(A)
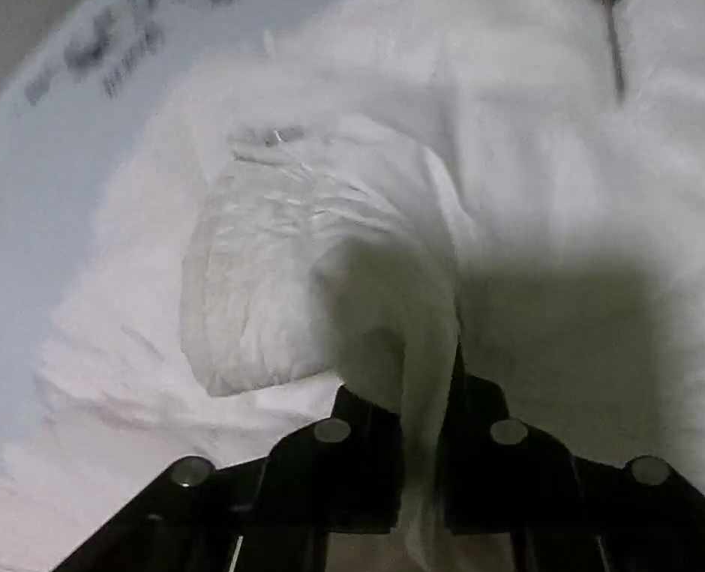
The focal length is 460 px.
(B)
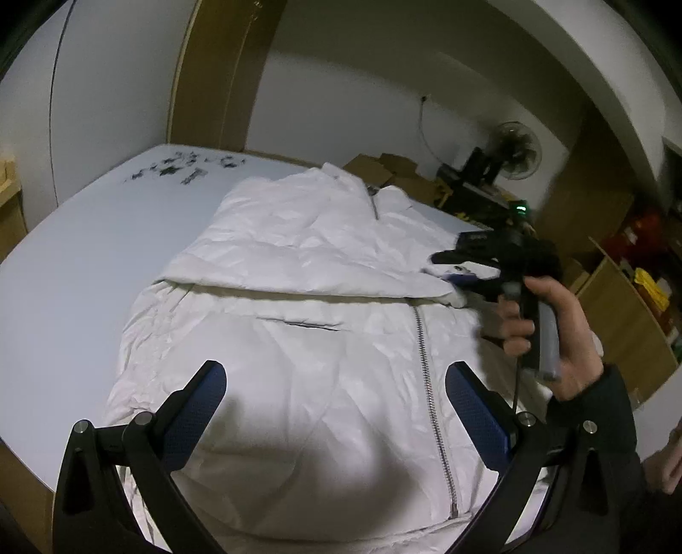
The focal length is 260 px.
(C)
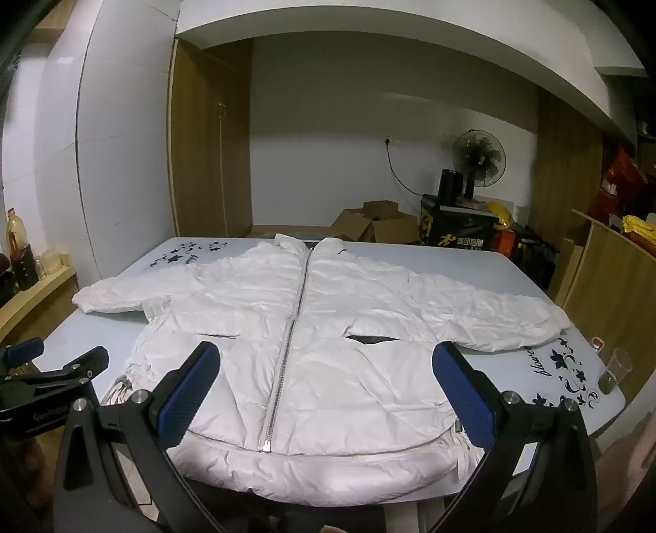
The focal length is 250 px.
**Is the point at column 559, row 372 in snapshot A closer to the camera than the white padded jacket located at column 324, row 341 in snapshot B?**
Yes.

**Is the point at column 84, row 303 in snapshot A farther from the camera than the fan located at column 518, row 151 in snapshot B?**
No.

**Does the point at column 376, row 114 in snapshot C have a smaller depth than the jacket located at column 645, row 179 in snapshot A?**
No.

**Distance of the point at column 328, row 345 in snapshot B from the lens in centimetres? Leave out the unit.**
24

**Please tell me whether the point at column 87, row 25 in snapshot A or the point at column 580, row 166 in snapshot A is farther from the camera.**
point at column 87, row 25 in snapshot A

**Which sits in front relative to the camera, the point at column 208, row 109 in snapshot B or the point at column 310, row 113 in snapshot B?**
point at column 208, row 109 in snapshot B

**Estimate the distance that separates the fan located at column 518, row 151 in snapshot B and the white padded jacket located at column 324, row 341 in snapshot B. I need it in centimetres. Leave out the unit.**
189

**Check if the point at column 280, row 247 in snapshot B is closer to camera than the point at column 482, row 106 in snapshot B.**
Yes.

